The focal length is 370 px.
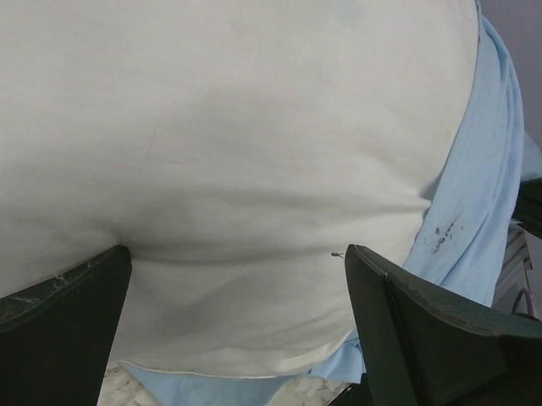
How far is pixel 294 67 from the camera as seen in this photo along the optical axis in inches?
5.99

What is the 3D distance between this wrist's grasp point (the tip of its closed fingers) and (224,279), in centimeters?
2.8

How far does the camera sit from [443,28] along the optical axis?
0.210 metres

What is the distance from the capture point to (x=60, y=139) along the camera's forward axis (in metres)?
0.113

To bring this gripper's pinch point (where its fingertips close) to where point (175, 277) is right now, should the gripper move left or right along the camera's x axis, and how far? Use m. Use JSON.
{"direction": "left", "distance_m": 0.029}

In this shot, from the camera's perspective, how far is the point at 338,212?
185 mm

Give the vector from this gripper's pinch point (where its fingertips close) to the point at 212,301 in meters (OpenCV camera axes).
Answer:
(-0.015, 0.027, 0.026)

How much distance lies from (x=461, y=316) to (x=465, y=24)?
8.51 inches

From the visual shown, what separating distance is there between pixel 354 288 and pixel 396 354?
0.133ft

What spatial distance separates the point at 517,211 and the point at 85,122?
412mm

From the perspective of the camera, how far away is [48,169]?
11.3 centimetres

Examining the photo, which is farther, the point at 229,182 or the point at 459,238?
the point at 459,238

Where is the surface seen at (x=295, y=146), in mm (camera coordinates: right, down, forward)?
(10, -24, 159)

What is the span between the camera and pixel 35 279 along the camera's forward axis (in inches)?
5.03

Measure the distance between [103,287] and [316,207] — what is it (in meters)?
0.099

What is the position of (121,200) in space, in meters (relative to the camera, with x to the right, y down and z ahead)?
(-0.054, -0.001, 0.129)

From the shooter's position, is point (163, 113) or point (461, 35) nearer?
point (163, 113)

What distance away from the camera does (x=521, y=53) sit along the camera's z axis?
2.040ft

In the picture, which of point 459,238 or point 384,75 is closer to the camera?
point 384,75

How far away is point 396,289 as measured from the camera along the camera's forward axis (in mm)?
99

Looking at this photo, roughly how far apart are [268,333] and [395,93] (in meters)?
0.144

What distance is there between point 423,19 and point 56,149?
0.190 m

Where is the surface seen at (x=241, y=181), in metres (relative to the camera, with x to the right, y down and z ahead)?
(-0.012, -0.009, 0.150)

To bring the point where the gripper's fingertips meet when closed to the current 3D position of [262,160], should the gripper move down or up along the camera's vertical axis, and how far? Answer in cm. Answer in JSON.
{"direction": "up", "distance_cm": 3.8}

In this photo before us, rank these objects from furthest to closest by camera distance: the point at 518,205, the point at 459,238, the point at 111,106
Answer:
the point at 518,205 → the point at 459,238 → the point at 111,106

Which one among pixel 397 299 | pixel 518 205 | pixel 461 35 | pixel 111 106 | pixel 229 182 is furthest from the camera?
pixel 518 205

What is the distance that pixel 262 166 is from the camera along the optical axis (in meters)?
0.153
